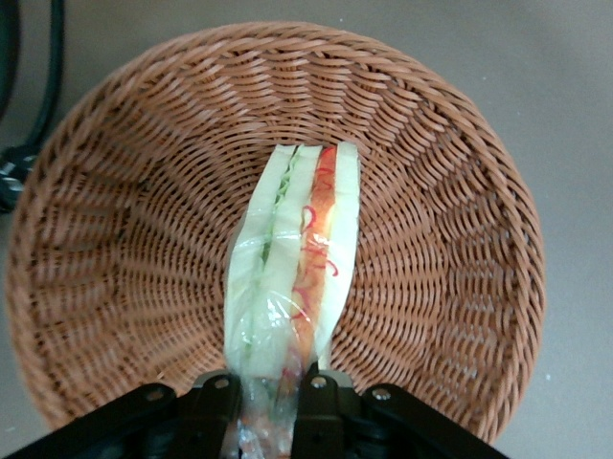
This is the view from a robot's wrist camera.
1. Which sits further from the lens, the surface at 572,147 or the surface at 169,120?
surface at 572,147
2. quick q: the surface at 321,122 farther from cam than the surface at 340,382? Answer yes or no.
yes
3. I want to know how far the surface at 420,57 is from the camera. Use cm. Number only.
24.5
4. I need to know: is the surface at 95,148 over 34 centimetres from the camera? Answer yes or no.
no
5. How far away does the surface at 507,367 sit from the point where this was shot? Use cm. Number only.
20.3
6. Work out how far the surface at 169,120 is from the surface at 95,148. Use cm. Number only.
4.3
